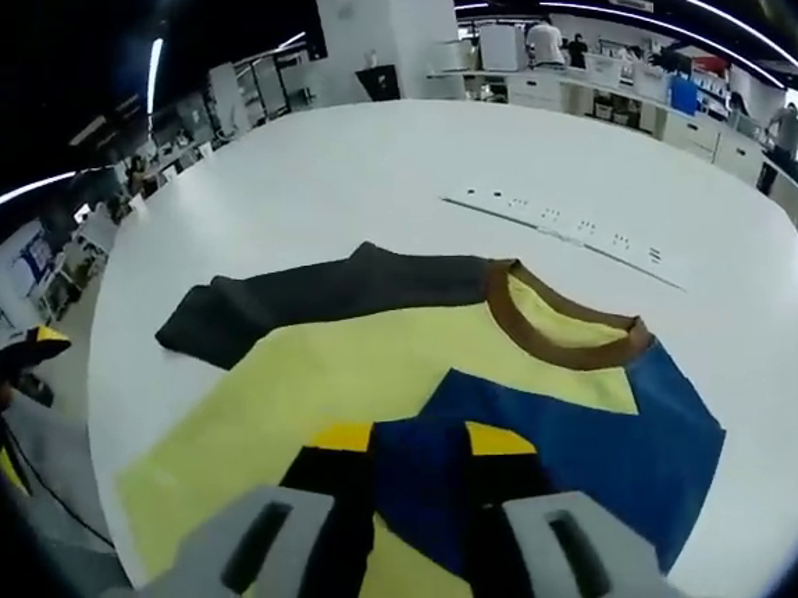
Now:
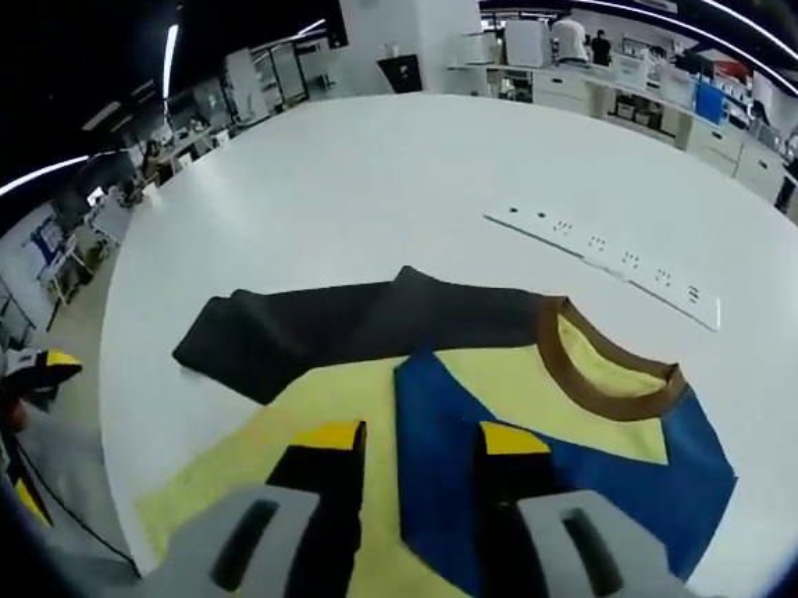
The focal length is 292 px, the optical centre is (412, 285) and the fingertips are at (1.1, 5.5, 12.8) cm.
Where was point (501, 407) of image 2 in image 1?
[454, 360]
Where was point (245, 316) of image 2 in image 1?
[222, 299]
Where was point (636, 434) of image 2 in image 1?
[597, 383]
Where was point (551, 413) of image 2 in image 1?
[504, 364]
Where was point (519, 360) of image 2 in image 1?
[469, 317]
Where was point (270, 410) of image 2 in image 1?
[236, 375]
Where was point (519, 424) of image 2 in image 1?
[472, 376]
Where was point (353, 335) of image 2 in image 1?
[315, 304]
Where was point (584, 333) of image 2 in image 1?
[536, 290]
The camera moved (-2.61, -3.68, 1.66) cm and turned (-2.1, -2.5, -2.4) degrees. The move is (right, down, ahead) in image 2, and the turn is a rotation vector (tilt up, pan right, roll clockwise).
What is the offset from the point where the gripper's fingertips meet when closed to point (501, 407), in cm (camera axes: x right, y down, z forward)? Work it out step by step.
Same point in image 1: (454, 360)
Lens distortion: too large to triangulate
Depth ≈ 17.5 cm
Right of the camera ≈ 5.9 cm
Down from the camera ≈ 8.0 cm
From the fingertips = (right, down, depth) - fingertips = (5.9, 8.0, 17.5) - (1.1, 5.5, 12.8) = (4.8, 2.5, 4.7) cm
Between the fingers? no
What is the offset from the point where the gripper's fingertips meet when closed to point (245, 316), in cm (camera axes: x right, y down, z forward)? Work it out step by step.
Same point in image 1: (222, 299)
Lens distortion: too large to triangulate
Depth ≈ 25.8 cm
Right of the camera ≈ -16.8 cm
Down from the camera ≈ 3.0 cm
From the fingertips = (right, down, depth) - fingertips = (-16.8, 3.0, 25.8) - (1.1, 5.5, 12.8) = (-17.9, -2.5, 13.0) cm
Between the fingers? no
